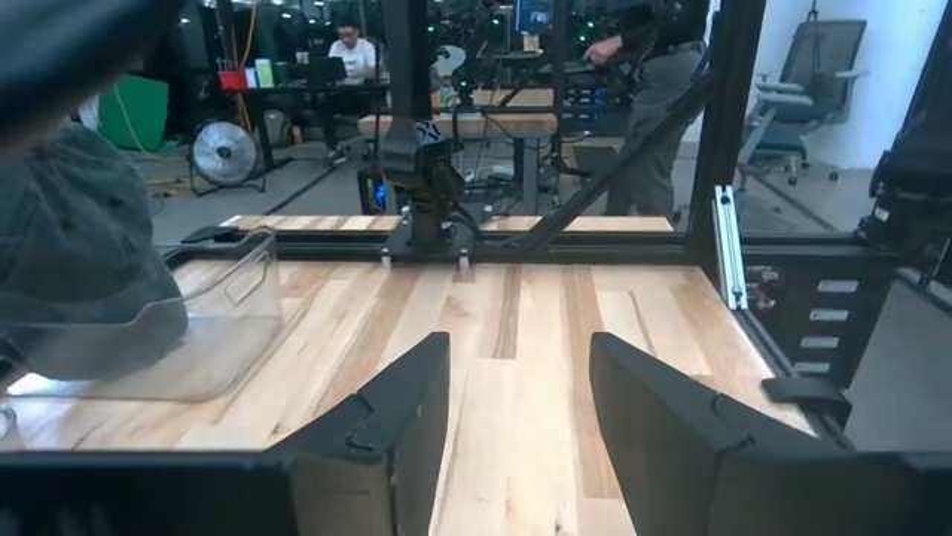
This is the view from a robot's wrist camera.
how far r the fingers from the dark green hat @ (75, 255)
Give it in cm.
44.8

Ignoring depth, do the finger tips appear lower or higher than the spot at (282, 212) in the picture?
lower

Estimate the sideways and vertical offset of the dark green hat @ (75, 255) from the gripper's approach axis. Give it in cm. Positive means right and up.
-34.6, -6.6

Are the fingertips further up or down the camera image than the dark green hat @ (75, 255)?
down

